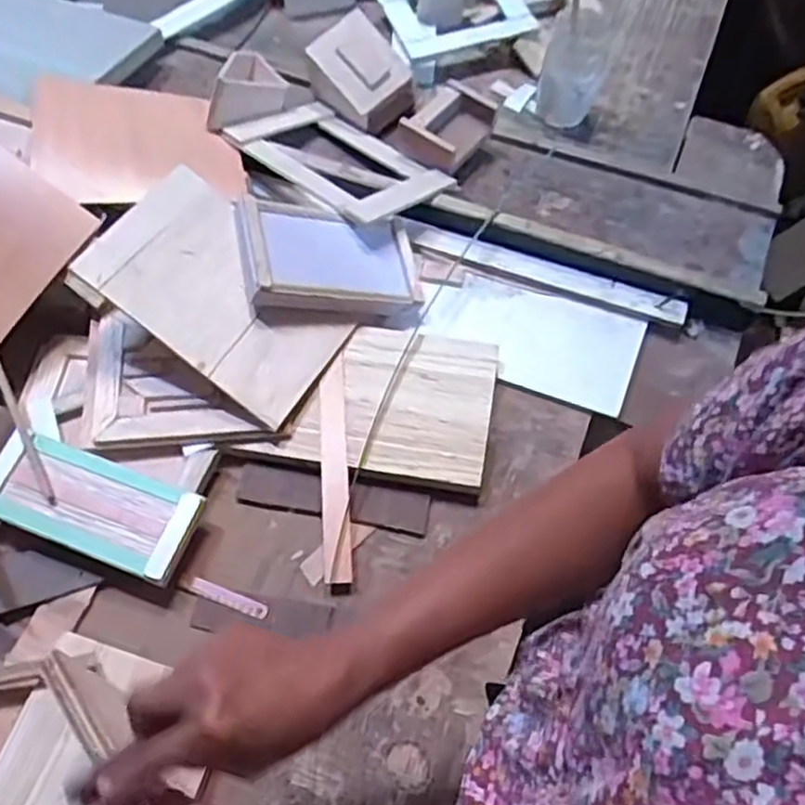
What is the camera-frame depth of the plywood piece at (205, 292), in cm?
63.8
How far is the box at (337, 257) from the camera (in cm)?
67.5
